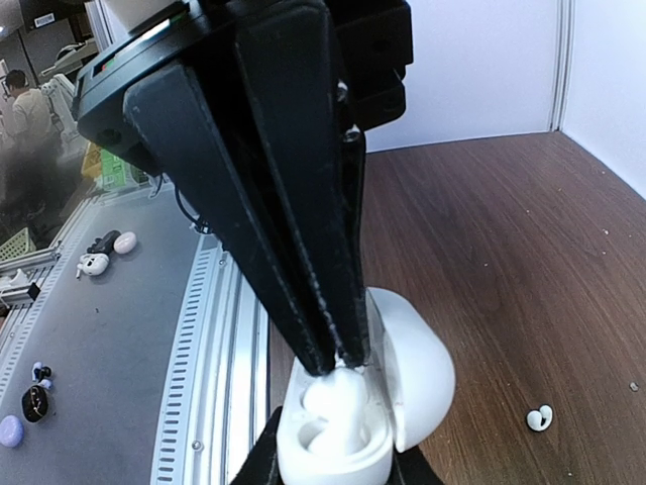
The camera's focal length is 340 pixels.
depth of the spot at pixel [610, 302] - 13 inches
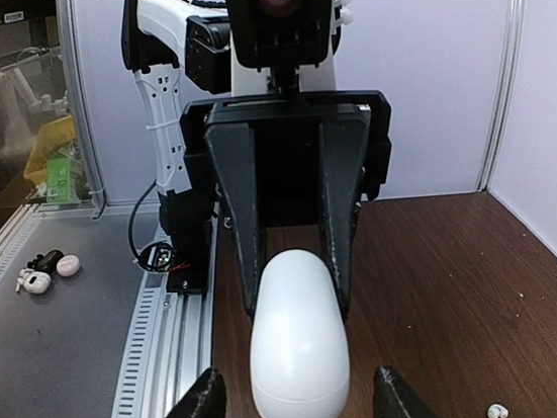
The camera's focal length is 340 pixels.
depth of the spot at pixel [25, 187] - 42 inches
